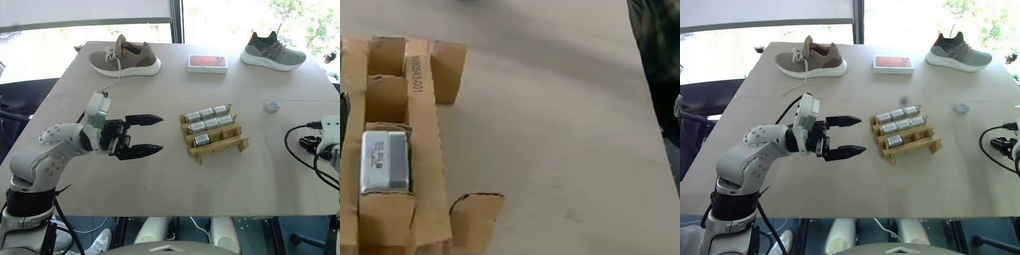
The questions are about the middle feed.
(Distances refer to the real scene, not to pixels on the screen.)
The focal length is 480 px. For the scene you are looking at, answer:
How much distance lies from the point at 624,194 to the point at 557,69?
0.472 feet

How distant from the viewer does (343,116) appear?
9.7cm

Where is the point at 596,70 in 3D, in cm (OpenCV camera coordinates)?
(7.8, -5.2, 43.7)

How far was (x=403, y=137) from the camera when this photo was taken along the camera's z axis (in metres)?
0.244

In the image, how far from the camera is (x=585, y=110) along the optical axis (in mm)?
383

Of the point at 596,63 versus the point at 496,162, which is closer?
the point at 496,162

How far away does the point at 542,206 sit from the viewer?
29.3 centimetres

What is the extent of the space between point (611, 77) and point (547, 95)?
0.255ft

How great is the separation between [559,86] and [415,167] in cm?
19.0

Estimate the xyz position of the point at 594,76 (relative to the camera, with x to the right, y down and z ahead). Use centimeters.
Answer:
(7.4, -4.5, 42.6)

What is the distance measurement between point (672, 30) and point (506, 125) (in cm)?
67.9

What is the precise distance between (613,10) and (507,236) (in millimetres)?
366

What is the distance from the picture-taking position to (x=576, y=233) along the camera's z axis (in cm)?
28.2

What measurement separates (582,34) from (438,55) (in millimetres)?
206

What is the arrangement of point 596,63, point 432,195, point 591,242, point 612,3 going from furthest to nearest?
point 612,3 > point 596,63 > point 591,242 > point 432,195

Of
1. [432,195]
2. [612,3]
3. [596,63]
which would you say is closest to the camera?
[432,195]

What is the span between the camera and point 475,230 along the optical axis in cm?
24.3

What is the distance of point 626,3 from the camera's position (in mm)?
579

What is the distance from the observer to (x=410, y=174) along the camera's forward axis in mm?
230

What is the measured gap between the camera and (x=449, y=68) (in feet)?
1.093

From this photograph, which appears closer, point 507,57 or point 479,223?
point 479,223

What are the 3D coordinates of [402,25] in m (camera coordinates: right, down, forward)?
(-0.099, -0.093, 0.428)

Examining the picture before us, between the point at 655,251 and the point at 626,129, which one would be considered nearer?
the point at 655,251
